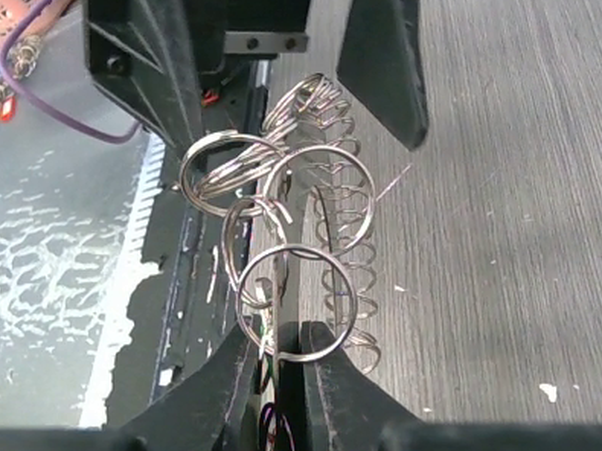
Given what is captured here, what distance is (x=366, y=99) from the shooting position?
274 mm

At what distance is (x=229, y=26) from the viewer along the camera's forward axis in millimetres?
278

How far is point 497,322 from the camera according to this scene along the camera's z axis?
1.080ft

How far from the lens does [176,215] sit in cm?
50.6

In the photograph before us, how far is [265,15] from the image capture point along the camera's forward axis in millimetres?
286

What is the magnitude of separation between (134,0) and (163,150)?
346 mm

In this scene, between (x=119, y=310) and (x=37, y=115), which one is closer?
(x=119, y=310)

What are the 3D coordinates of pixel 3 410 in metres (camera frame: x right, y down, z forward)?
(-0.242, 0.151, 0.473)

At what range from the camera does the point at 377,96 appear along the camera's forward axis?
26.6 centimetres

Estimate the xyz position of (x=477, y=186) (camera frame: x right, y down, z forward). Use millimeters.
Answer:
(113, -24, 385)

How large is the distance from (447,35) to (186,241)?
0.859 feet

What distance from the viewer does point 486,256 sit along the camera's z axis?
0.355m

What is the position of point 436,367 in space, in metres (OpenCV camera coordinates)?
(0.076, 0.080, 0.331)

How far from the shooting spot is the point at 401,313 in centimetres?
36.0

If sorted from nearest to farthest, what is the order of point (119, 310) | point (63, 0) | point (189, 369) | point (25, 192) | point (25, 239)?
point (189, 369), point (119, 310), point (25, 239), point (25, 192), point (63, 0)

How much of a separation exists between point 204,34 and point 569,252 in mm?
225

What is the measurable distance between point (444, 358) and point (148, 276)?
254 mm

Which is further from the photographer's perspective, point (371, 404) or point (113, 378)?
point (113, 378)

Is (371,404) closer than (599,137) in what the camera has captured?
Yes

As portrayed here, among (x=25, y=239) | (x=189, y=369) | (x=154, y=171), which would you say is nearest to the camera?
(x=189, y=369)

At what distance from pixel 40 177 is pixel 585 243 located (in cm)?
55.1

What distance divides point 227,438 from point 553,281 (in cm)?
29.1

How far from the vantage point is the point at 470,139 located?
41.0cm
